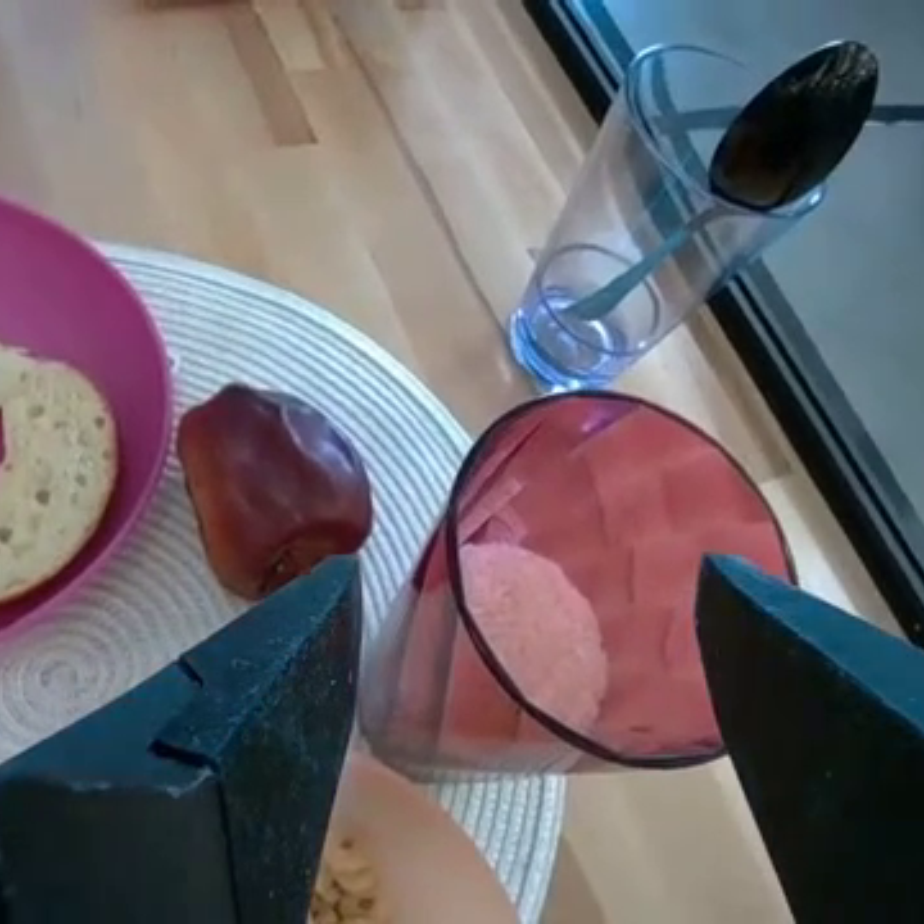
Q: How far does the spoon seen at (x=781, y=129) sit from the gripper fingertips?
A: 23.8 cm
